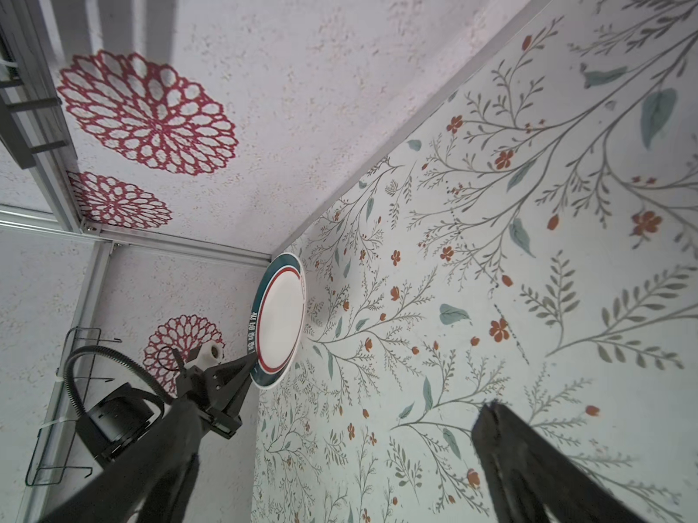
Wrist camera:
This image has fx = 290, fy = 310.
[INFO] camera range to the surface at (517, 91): 25 centimetres
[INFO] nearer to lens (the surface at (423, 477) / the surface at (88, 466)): the surface at (423, 477)
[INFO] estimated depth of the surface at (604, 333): 18 centimetres
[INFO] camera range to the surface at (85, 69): 32 centimetres
